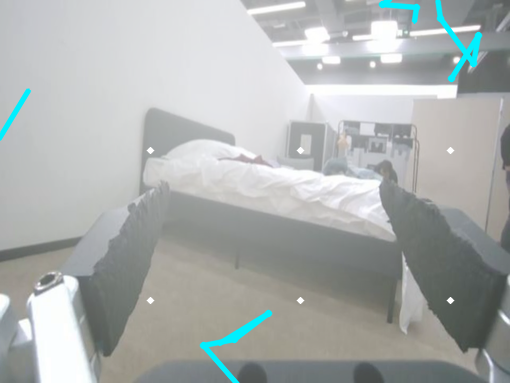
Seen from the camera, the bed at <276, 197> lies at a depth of 5.4ft.
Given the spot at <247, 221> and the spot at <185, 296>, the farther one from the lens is the spot at <247, 221>.
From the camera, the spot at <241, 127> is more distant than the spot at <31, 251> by 7.0ft.
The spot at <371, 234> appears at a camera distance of 4.7ft.
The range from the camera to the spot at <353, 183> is 5.0ft.
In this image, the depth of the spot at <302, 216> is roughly 5.2ft.
